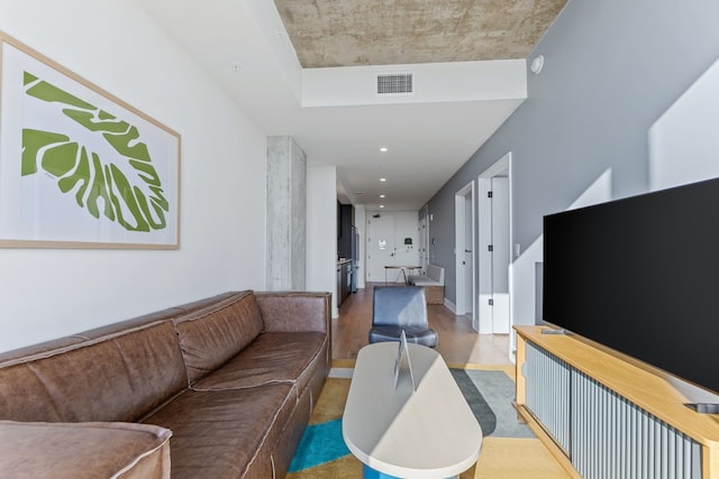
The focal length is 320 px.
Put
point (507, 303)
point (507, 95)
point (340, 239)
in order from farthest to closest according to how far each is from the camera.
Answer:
1. point (340, 239)
2. point (507, 303)
3. point (507, 95)

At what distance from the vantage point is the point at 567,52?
2.23m

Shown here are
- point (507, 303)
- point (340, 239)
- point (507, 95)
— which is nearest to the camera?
point (507, 95)

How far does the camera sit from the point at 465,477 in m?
1.53

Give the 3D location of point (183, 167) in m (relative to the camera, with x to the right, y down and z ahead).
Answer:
(-1.22, -0.50, 2.21)

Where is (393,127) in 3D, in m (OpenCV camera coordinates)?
(0.37, -1.22, 3.44)

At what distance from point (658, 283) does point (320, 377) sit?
196 centimetres

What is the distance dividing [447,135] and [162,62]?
112 inches

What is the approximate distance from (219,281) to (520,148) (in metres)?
2.96

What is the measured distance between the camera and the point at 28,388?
964 mm

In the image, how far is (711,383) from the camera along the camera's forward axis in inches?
38.5

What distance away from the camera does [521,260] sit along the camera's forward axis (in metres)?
2.87

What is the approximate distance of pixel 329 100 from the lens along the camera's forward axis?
298 cm

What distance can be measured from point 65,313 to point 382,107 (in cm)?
270

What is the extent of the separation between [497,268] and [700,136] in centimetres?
315

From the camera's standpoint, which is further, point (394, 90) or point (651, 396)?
point (394, 90)

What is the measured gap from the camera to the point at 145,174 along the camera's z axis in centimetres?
183

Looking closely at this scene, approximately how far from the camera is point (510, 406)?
2.21 metres

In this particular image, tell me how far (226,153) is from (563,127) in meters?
2.70

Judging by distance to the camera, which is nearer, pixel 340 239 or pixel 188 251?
pixel 188 251

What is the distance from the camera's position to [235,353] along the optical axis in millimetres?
2014

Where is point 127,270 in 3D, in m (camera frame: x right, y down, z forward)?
(-1.24, 0.17, 1.70)
